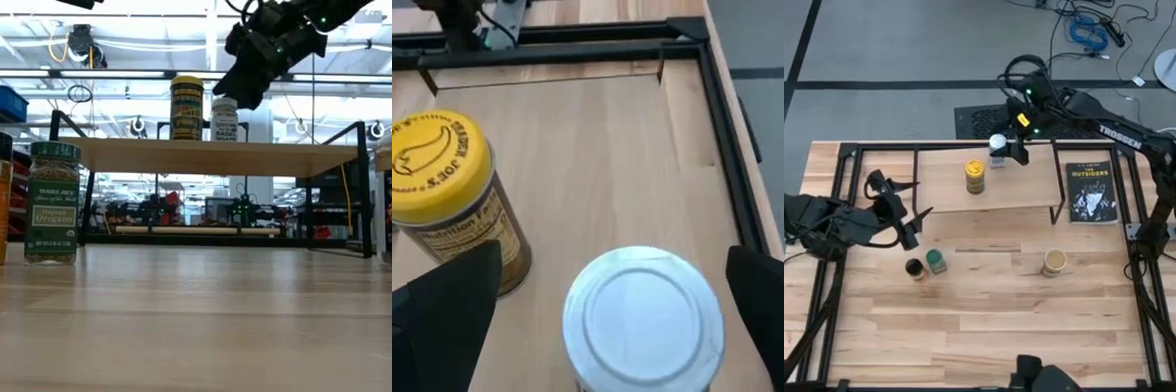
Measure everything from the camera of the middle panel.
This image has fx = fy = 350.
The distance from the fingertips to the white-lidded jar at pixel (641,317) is 2 cm.
